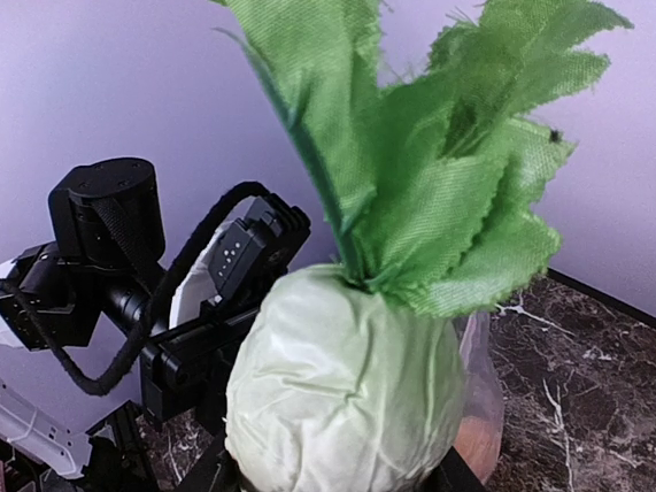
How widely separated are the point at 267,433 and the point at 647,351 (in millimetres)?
589

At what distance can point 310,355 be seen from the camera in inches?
2.55

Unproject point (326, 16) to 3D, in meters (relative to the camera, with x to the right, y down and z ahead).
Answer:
(0.000, -0.034, 0.051)

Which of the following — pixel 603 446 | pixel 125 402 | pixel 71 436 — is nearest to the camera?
pixel 603 446

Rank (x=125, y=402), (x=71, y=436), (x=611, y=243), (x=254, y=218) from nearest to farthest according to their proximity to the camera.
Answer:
(x=254, y=218), (x=71, y=436), (x=611, y=243), (x=125, y=402)

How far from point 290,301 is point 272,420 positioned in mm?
21

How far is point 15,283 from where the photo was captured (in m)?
0.226

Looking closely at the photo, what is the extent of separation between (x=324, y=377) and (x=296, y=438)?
0.040ft

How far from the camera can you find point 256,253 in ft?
0.549

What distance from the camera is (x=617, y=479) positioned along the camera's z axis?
0.315 meters

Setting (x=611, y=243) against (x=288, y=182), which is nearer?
(x=611, y=243)

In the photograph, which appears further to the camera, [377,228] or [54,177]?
[54,177]

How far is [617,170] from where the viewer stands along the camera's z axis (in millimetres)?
411

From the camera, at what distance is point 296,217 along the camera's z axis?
0.584 ft

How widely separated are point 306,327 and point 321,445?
21 mm

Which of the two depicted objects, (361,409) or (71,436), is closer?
(361,409)

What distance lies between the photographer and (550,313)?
531mm

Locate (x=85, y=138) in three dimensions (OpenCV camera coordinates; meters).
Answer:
(-0.365, -0.161, 0.501)

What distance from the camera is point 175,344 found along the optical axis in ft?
0.611

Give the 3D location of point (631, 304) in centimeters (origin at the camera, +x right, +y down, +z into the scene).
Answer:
(47.6, 9.2, 48.7)

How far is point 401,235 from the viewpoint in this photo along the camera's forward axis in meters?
0.063

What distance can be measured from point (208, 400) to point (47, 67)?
532 mm
